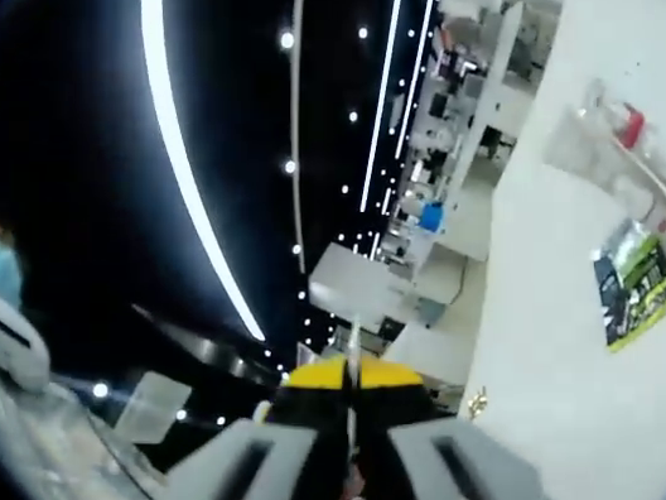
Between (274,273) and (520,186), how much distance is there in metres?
3.948

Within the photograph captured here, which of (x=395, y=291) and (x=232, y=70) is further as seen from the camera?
(x=395, y=291)

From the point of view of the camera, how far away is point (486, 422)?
34.2cm

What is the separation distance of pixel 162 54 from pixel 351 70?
3.215 meters

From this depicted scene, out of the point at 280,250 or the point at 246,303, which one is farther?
the point at 280,250

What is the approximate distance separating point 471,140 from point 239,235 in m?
2.979

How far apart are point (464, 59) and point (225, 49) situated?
3809mm

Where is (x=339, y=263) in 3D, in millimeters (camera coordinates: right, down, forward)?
(132, 255, 5096)

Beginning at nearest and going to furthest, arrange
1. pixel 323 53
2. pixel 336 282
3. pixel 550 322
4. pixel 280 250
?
pixel 550 322, pixel 323 53, pixel 280 250, pixel 336 282

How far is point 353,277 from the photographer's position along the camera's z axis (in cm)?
491.8

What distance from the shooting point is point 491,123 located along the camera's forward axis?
170.6cm

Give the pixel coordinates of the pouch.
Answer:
(623, 160)

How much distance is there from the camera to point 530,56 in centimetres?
161.4

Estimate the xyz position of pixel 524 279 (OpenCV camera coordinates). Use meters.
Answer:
(0.406, 0.068, 0.456)

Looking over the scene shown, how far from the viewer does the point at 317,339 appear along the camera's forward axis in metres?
6.124

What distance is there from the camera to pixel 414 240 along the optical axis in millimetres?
3441

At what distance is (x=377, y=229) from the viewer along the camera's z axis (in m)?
6.359

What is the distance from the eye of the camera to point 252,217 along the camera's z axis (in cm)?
324.5
